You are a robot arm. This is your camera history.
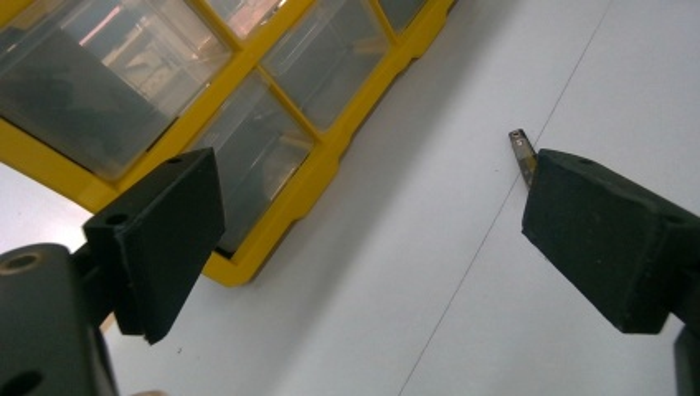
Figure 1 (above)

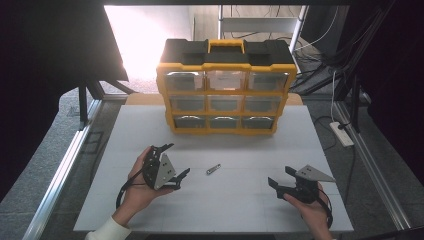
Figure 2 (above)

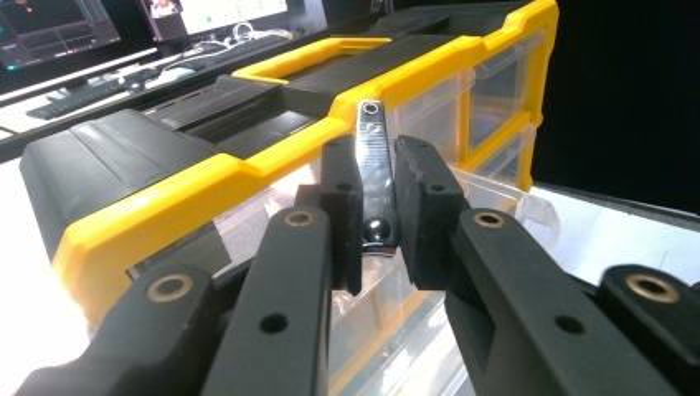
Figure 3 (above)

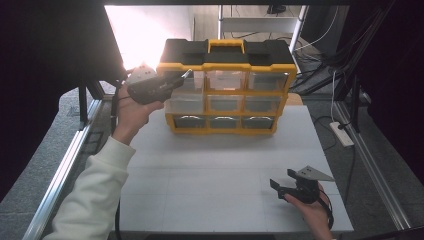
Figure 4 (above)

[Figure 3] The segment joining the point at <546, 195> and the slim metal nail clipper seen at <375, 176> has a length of 0.57 m.
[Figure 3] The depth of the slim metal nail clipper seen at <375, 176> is 0.11 m.
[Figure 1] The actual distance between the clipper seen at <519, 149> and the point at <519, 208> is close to 0.04 m.
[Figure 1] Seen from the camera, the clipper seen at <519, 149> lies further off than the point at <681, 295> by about 0.15 m.
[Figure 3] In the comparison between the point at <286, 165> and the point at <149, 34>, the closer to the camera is the point at <286, 165>.
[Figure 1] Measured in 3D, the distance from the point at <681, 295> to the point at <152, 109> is 0.24 m.
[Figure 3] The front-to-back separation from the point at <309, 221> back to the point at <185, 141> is 0.09 m.
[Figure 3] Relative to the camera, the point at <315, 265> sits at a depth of 0.07 m.
